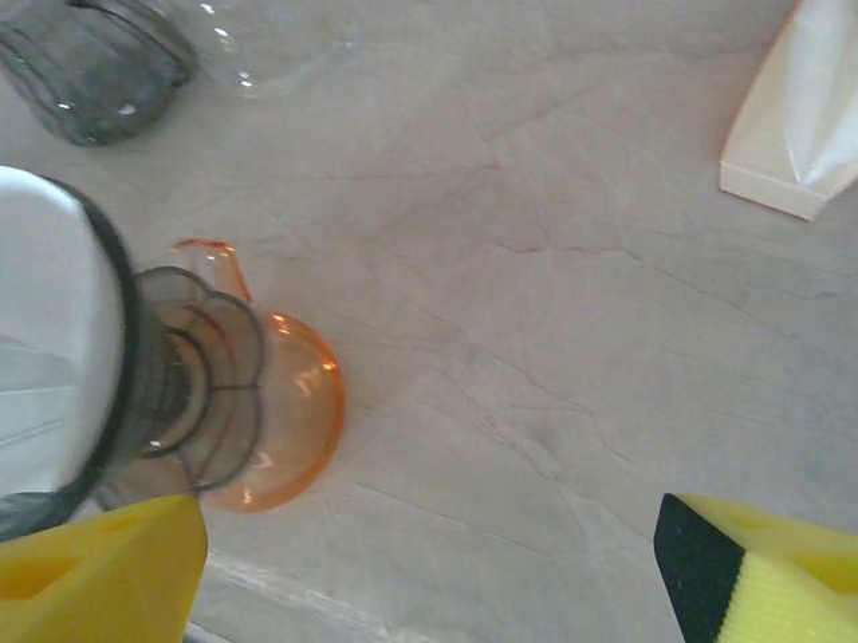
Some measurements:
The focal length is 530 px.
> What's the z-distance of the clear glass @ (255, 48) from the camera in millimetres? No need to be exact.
It's about 346 mm away.
